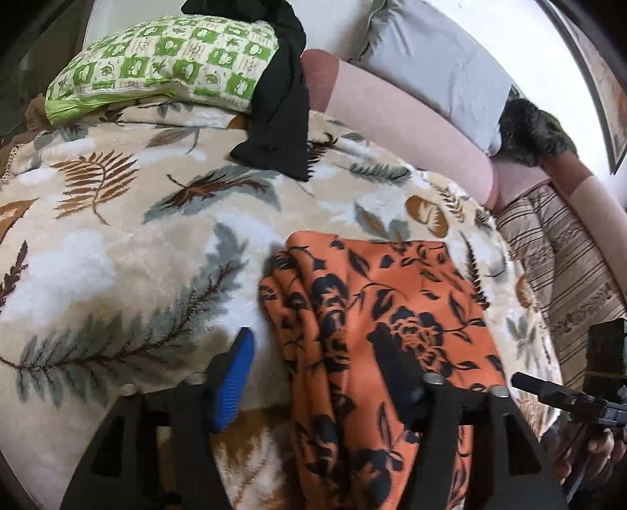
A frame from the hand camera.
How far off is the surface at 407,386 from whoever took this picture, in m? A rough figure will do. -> That's 0.07 meters.
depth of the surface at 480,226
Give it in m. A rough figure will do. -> Somewhere near 0.60 meters.
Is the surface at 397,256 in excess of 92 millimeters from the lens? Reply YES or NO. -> YES
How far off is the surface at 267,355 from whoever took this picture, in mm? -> 159 millimeters from the camera.
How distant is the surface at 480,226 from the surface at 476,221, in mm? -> It's about 19 millimeters.
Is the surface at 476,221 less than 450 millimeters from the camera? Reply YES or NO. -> NO
